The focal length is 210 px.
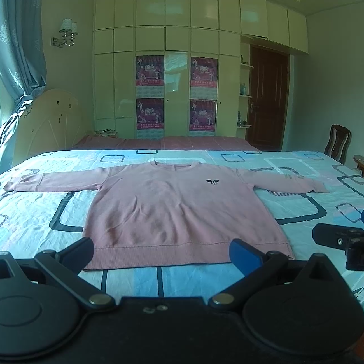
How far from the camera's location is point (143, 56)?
7.884 ft

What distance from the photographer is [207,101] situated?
2.784m

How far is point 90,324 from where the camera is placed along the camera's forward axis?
4.4 centimetres

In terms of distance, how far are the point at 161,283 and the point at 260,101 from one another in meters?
3.583

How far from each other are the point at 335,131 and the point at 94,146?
303.0 cm

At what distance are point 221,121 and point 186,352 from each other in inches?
121.60

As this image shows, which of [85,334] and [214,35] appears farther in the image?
[214,35]

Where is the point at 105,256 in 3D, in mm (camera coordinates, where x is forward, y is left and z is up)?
(385, 154, -151)

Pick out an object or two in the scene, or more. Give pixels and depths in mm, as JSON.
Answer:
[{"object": "bed", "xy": [27, 213], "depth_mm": 492}, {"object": "pink long-sleeved sweatshirt", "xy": [175, 207], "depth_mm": 563}]

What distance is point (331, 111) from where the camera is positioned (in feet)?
7.558

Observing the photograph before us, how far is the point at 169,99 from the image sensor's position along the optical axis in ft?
8.903

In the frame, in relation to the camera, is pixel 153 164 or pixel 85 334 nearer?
pixel 85 334

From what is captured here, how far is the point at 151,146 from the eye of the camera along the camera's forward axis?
2.154 metres

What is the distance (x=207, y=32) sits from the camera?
2335 millimetres

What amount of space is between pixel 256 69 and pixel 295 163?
277.6 cm

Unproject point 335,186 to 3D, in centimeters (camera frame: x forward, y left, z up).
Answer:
(71.9, -66.0, -1.0)

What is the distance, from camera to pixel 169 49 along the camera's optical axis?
2.405 metres
